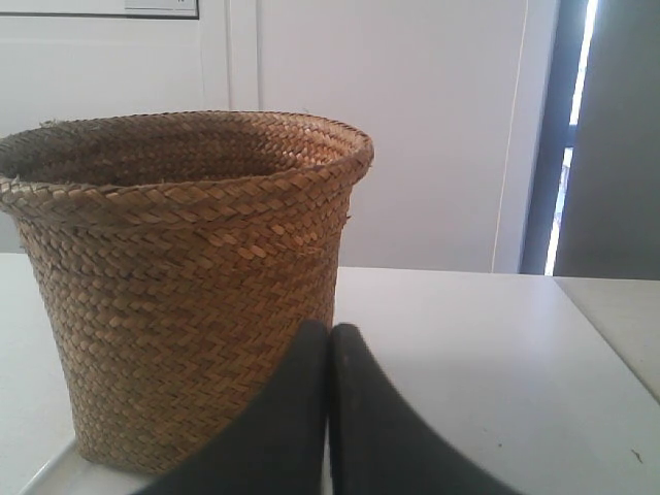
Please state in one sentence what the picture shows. A large woven brown basket stands on a white surface in front of a pale wall, with a dark gripper visible at the bottom of the view.
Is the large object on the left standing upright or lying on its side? Standing upright
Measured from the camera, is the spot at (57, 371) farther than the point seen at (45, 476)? yes
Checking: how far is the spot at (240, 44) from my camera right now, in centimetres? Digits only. 105.1
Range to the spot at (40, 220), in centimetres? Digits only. 25.5
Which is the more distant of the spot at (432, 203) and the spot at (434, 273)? spot at (432, 203)
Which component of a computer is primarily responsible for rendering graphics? The graphics processing unit (GPU)
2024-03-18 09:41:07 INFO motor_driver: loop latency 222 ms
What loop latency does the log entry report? 222 ms
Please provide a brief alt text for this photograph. Woven brown basket on white surface
